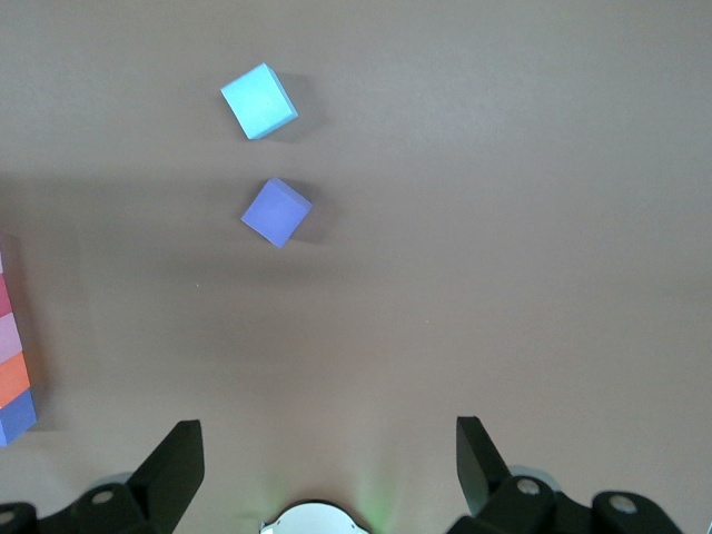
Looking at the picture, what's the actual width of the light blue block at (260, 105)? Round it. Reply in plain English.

I'd estimate 0.06 m.

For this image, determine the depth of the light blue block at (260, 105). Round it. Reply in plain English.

Around 0.48 m.

